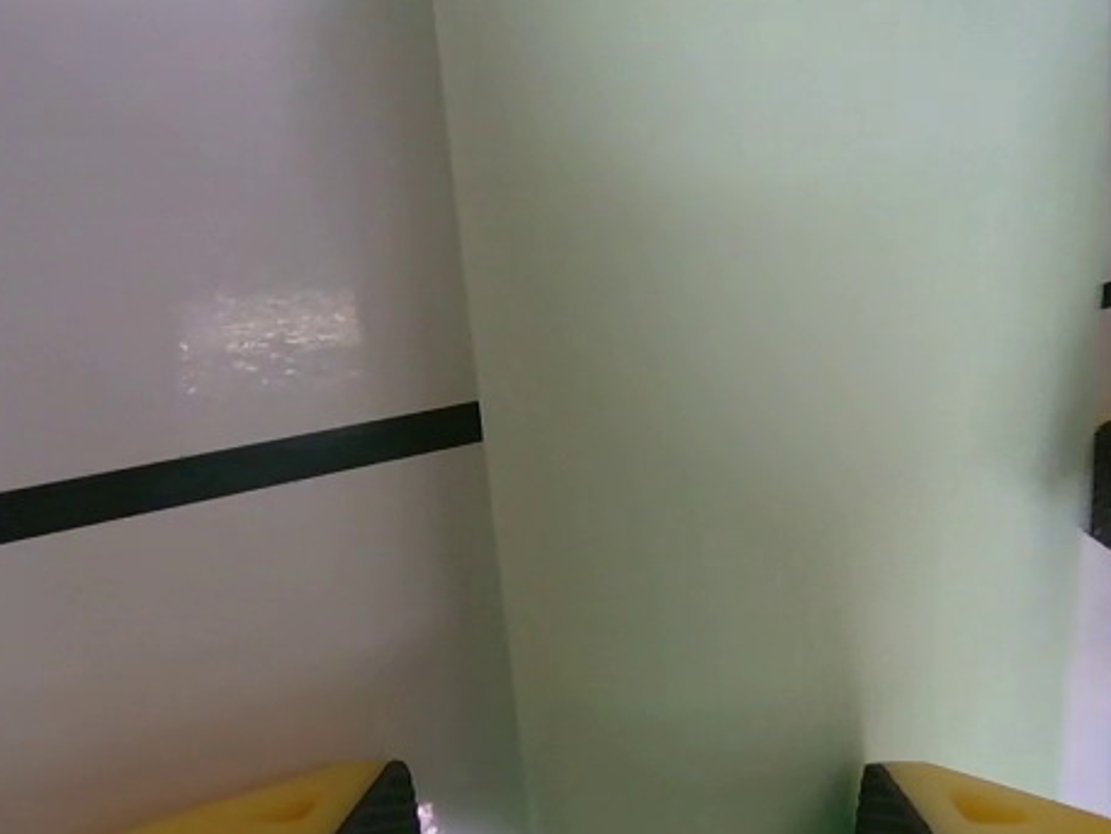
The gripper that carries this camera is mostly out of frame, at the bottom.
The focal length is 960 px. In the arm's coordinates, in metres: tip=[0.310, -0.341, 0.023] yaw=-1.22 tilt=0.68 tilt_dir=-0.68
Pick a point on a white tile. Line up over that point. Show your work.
White tile: at (154, 205)
Going straight down, the gripper lands at: (582, 767)
Error right in the picture ≈ -0.037 m
Error up in the picture ≈ 0.056 m
Picture right, in the arm's axes = (cos(yaw), sin(yaw)) = (cos(-1.22), sin(-1.22)) = (0.344, -0.939)
Picture up, in the arm's axes = (-sin(yaw), cos(yaw)) = (0.939, 0.344)
Move = error right * picture right + error up * picture up = -0.037 * (0.344, -0.939) + 0.056 * (0.939, 0.344) = (0.040, 0.054) m
Target = tip + move = (0.310, -0.341) + (0.040, 0.054) = (0.350, -0.287) m
Distance to move = sqrt(0.040^2 + 0.054^2) = 0.067 m
Lined up to begin with (within 0.02 m)? 0.067 >= 0.02, so no
